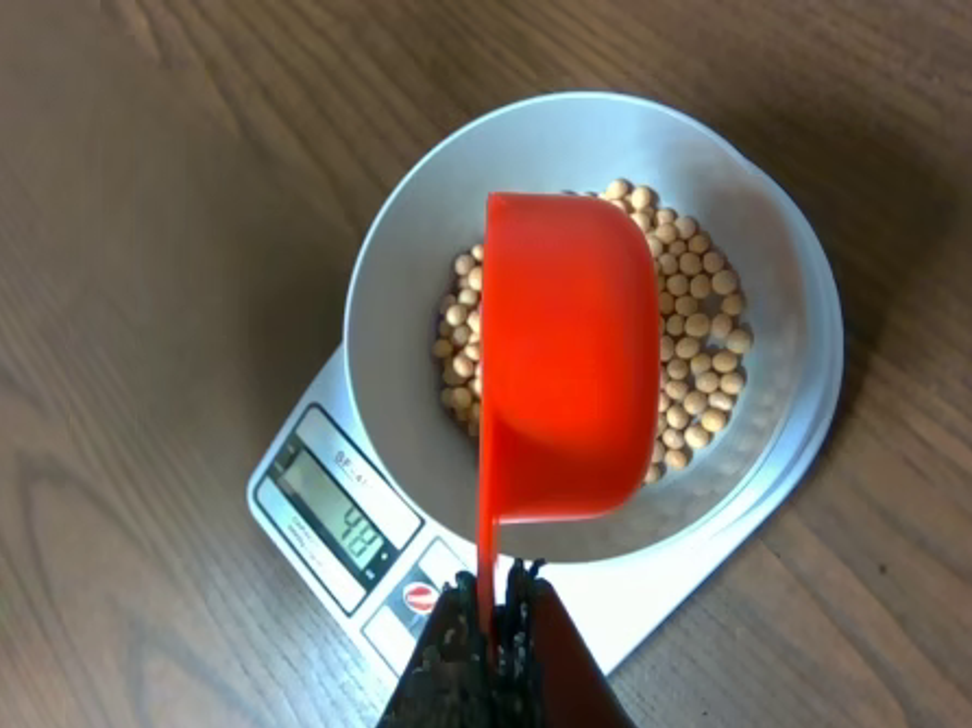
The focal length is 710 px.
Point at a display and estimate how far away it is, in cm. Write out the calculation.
Location: (306, 482)
Opposite edges: (289, 464), (376, 554)
Size in the image = sqrt((376 - 289)^2 + (554 - 464)^2) = 125 px
True size: about 5.1 cm
Depth = focal length * true size / size in the image = 710 * 5.1 / 125 = 29.0 cm
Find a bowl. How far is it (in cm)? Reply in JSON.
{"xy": [567, 140], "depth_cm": 19.2}
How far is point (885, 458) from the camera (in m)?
0.219
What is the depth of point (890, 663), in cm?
21.6
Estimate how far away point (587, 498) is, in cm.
10.2
